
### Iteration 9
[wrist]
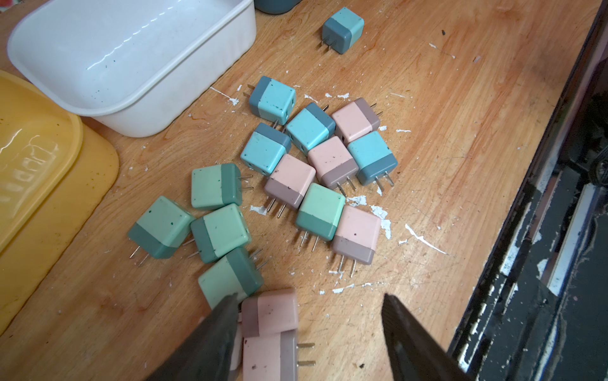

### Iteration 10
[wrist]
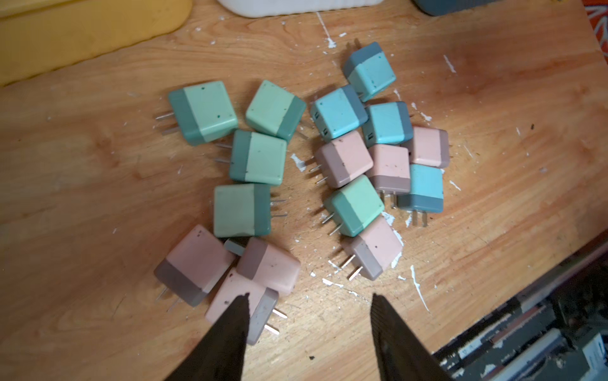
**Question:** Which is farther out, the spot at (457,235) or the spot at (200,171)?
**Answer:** The spot at (457,235)

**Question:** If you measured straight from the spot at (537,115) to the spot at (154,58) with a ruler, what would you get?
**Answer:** ~0.51 metres

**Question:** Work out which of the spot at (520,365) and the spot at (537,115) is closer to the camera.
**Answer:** The spot at (520,365)

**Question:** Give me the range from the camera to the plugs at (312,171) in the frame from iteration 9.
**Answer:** ~0.23 metres

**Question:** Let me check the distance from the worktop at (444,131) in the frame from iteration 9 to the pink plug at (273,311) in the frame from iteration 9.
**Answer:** ~0.28 metres

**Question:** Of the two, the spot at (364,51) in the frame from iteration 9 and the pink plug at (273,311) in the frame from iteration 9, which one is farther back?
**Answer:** The spot at (364,51) in the frame from iteration 9

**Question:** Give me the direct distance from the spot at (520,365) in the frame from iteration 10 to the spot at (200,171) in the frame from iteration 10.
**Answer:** ~0.43 metres

